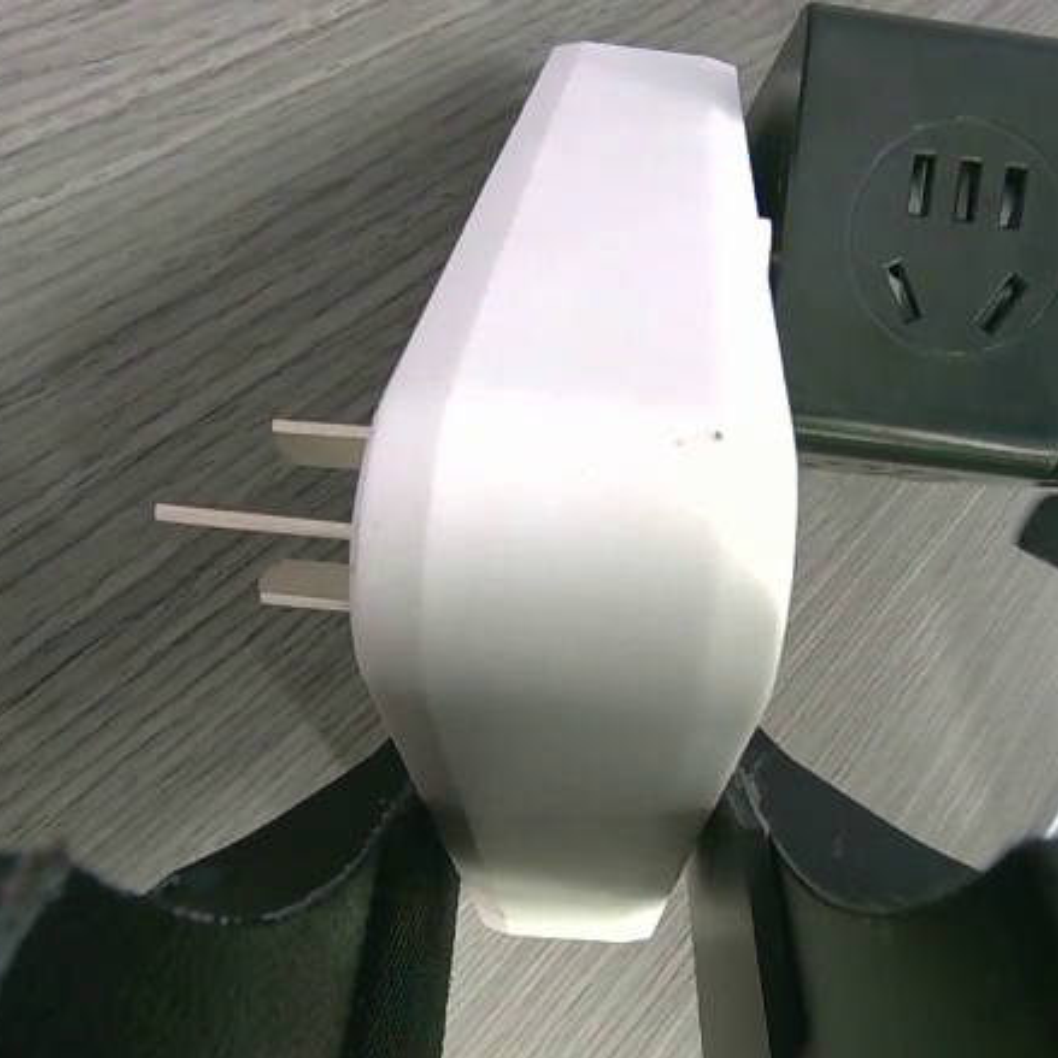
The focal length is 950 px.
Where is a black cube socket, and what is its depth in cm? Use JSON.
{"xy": [982, 198], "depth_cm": 12.5}
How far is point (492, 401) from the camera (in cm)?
7.8
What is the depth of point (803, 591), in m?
0.24
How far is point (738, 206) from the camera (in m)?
0.11
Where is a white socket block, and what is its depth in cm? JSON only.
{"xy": [577, 507], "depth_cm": 7.7}
